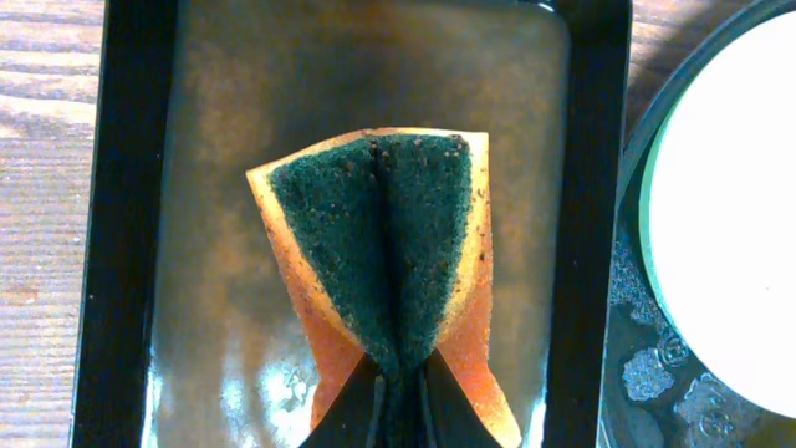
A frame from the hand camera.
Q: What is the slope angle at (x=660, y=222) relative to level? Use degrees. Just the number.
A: 28
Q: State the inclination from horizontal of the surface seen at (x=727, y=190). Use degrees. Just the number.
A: 2
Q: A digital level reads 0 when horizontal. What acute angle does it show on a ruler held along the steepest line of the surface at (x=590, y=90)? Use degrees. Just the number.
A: 82
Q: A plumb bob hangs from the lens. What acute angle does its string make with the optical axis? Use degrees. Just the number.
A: 4
